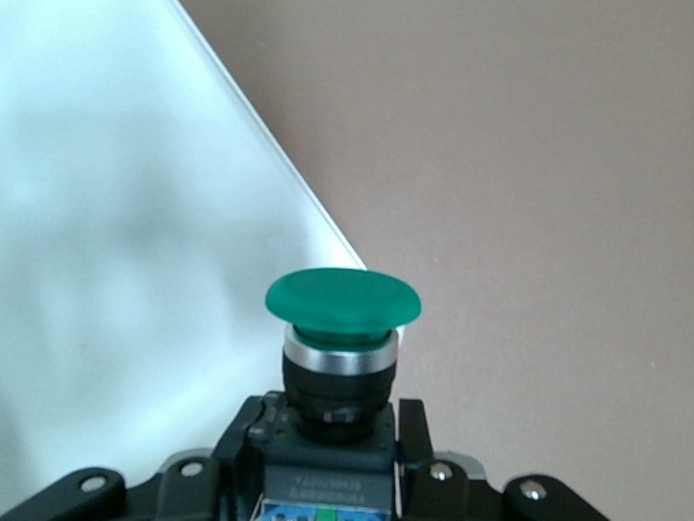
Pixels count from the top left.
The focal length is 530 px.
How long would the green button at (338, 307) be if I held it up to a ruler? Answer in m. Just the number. 0.04
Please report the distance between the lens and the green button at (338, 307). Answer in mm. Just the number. 130
